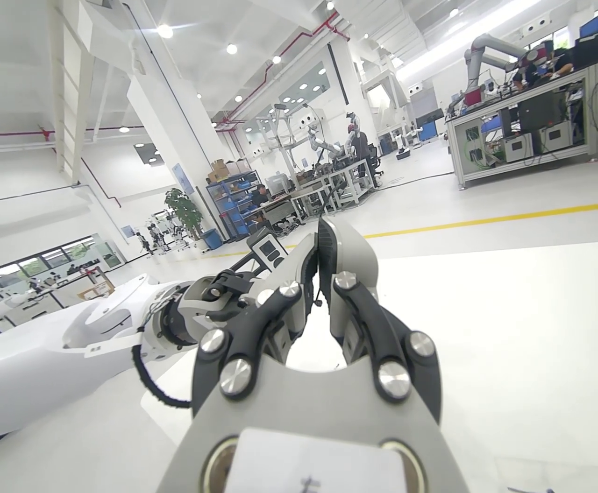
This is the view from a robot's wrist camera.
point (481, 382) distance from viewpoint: 0.9 feet
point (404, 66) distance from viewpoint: 18.8 feet
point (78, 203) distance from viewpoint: 17.6 feet
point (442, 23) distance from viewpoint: 16.6 feet
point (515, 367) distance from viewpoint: 0.9 feet
